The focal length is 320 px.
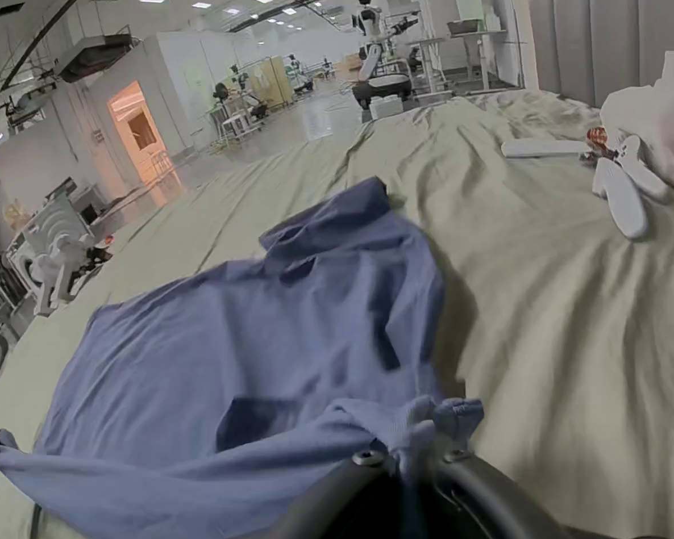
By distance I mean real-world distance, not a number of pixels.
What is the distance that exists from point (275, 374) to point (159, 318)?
27.0 cm

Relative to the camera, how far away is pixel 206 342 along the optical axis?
35.6 centimetres

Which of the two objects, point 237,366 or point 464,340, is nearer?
point 464,340

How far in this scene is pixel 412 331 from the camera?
0.24 m

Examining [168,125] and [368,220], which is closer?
[368,220]

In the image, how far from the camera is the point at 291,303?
1.153 ft

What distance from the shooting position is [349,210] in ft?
1.36

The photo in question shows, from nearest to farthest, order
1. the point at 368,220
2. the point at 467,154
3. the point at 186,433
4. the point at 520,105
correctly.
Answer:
the point at 186,433 < the point at 368,220 < the point at 467,154 < the point at 520,105

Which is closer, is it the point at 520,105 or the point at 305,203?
the point at 305,203

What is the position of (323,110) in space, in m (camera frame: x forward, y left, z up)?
(4.948, 0.330, 2.585)

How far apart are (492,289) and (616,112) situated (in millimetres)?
400

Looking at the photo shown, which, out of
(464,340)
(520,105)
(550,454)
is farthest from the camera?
(520,105)

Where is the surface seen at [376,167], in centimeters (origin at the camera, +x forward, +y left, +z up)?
(58.5, -6.8, 19.1)

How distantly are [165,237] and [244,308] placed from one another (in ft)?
1.68

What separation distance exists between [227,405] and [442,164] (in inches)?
18.32

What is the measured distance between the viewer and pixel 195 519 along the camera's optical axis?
168 mm

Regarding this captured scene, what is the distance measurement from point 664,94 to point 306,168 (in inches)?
27.48

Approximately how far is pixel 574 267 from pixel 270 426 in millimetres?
301

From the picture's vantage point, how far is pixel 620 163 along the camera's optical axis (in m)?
0.32

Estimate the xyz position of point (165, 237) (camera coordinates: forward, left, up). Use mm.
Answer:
(751, 434, 84)

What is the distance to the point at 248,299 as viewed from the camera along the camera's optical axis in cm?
39.0

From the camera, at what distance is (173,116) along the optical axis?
603.4cm

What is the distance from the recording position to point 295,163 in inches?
31.44
